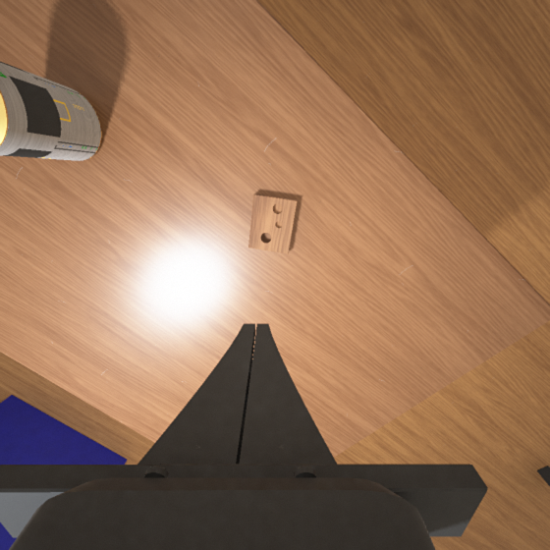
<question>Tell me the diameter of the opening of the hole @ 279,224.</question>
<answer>0.9 centimeters</answer>
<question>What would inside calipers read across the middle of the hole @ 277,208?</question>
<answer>1.2 centimeters</answer>
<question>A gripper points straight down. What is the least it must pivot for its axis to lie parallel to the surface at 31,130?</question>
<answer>0°</answer>
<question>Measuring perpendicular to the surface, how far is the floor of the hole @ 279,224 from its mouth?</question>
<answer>0.3 centimeters</answer>
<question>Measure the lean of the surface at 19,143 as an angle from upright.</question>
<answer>0°</answer>
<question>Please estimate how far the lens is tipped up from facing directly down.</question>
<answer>22°</answer>
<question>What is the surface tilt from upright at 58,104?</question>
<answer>0°</answer>
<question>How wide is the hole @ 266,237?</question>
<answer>1.3 centimeters</answer>
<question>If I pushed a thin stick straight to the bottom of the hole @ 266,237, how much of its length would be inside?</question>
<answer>0.7 centimeters</answer>
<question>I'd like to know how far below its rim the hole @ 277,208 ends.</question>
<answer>0.4 centimeters</answer>
